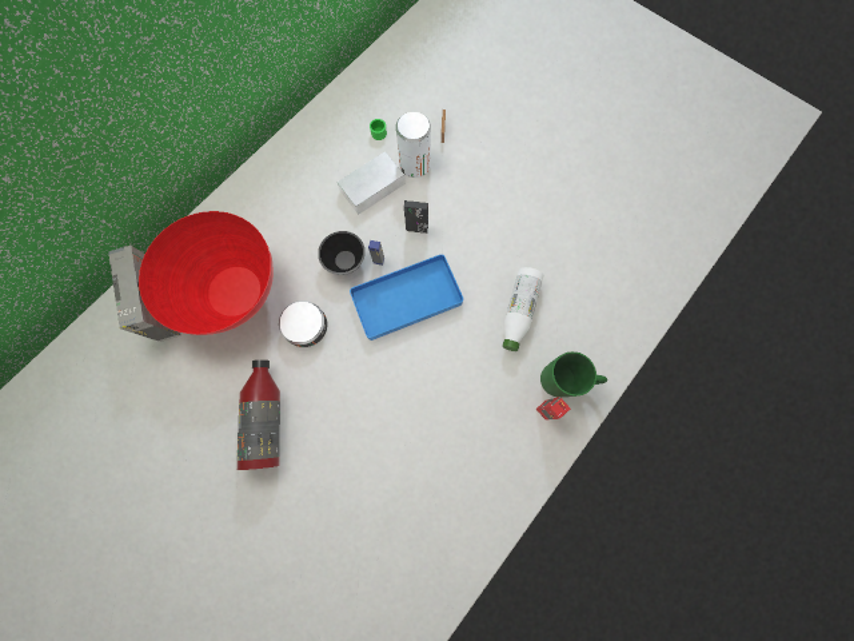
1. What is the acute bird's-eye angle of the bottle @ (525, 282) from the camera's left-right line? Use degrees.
72 degrees
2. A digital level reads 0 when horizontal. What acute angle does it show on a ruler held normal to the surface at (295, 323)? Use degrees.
90 degrees
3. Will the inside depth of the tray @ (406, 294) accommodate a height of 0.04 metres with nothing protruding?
No
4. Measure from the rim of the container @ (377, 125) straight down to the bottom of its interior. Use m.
0.02 metres
